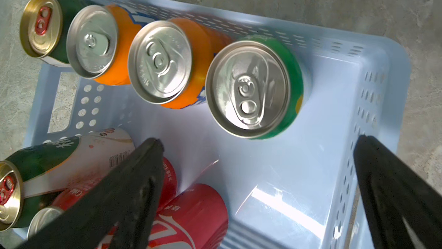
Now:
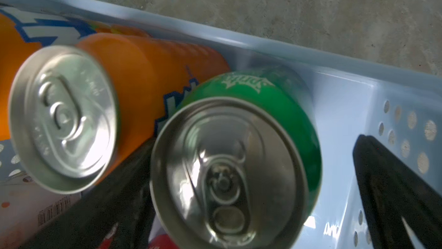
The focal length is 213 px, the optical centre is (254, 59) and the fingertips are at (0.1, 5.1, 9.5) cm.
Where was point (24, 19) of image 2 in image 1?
[131, 11]
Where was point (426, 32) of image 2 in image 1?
[400, 23]
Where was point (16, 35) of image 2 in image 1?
[129, 19]
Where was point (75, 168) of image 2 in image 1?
[162, 92]
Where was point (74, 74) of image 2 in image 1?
[166, 37]
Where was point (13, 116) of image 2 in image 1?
[129, 63]
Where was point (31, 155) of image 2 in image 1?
[137, 86]
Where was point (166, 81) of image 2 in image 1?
[214, 46]
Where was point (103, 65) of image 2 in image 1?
[184, 31]
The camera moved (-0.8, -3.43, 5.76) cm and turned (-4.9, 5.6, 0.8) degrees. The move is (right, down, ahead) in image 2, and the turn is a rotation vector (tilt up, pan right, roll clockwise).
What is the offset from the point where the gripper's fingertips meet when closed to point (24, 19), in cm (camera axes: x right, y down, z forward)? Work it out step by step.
Match in image 1: (131, 11)
Lens distortion: small
Without the rotation = (131, 11) rotated by (4.9, -5.6, -0.8) degrees = (97, -10)
Disparity in x = 97 - 24 = 73 px
Pixels from centre = 97 - 254 = -157 px
Depth = (focal length * move right - pixels from centre * move ahead) / disparity = (213 * (-0.8) - (-157) * 5.76) / 73 = (-170.4 - (-904.32)) / 73 = 733.92 / 73 = 10.1 cm
Right of the camera = (x - centre x) * depth / focal length = (24 - 254) * 10.1 / 213 = -10.9 cm
Down from the camera = (y - centre y) * depth / focal length = (19 - 59) * 10.1 / 213 = -1.9 cm
From the fingertips = (right, down, depth) - fingertips = (-10.9, -1.9, 10.1) - (0.1, 5.1, 9.5) = (-11.0, -7.0, 0.6) cm
Would the fingertips close on that exact spot? no
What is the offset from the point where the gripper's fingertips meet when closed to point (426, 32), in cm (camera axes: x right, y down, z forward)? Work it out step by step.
Match in image 1: (400, 23)
Lens distortion: small
Without the rotation = (400, 23) rotated by (4.9, -5.6, -0.8) degrees = (373, 5)
Disparity in x = 373 - 426 = -53 px
Pixels from centre = 373 - 254 = 119 px
Depth = (focal length * move right - pixels from centre * move ahead) / disparity = (213 * (-0.8) - 119 * 5.76) / (-53) = (-170.4 - 685.44) / (-53) = -855.84 / (-53) = 16.1 cm
Right of the camera = (x - centre x) * depth / focal length = (426 - 254) * 16.1 / 213 = 13.0 cm
Down from the camera = (y - centre y) * depth / focal length = (32 - 59) * 16.1 / 213 = -2.0 cm
From the fingertips = (right, down, depth) - fingertips = (13.0, -2.0, 16.1) - (0.1, 5.1, 9.5) = (12.9, -7.1, 6.6) cm
Would the fingertips close on that exact spot? no
